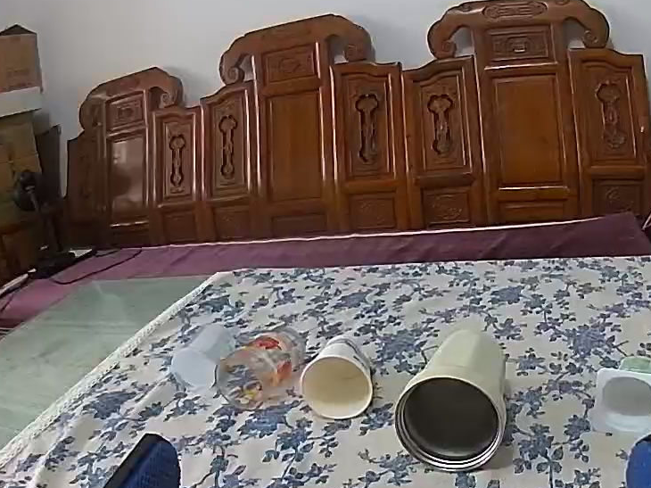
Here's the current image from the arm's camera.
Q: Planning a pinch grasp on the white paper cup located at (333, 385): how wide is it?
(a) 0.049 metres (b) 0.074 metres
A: b
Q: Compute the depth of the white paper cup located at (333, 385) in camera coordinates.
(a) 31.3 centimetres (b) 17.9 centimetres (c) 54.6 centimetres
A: c
